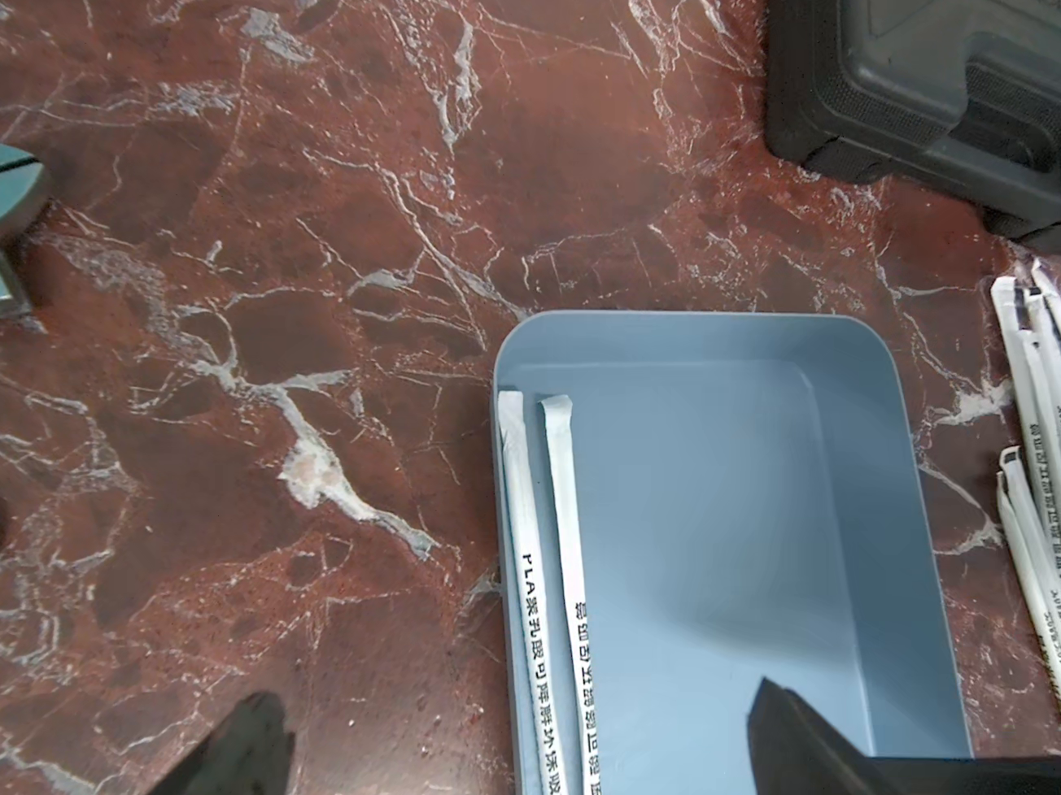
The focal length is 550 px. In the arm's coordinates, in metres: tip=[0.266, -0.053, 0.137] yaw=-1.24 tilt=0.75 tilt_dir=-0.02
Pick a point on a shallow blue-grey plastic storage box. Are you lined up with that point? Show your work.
Shallow blue-grey plastic storage box: at (757, 546)
Going straight down, the gripper lands at: (420, 617)
Gap right in the picture ≈ 0.150 m
Gap up in the picture ≈ 0.024 m
Picture right, in the arm's axes = (cos(yaw), sin(yaw)) = (cos(-1.24), sin(-1.24)) = (0.325, -0.946)
Picture up, in the arm's axes = (-sin(yaw), cos(yaw)) = (0.946, 0.325)
Move = gap right × picture right + gap up × picture up = 0.150 × (0.325, -0.946) + 0.024 × (0.946, 0.325) = (0.071, -0.134) m
Goal = tip + move = (0.266, -0.053) + (0.071, -0.134) = (0.337, -0.187) m
Distance to move = √(0.071² + (-0.134)²) = 0.152 m
Lined up (within 0.02 m)? 0.152 ≥ 0.02, so no
